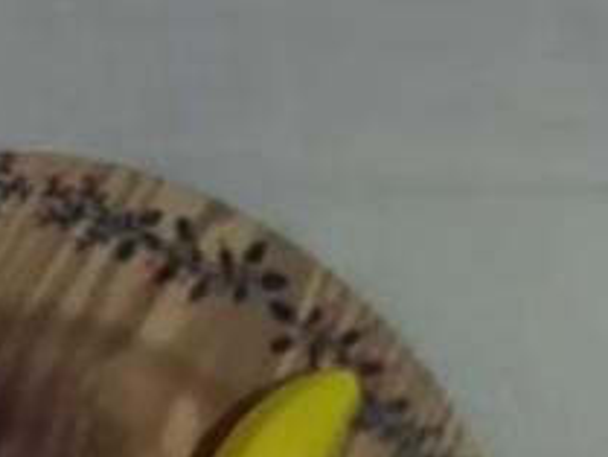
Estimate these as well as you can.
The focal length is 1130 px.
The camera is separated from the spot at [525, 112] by 0.453 meters.
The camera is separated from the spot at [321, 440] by 0.377 meters.
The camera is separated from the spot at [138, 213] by 0.401 meters.
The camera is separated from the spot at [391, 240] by 0.423 meters.
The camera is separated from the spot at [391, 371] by 0.403 meters.
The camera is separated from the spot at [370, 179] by 0.430 meters.
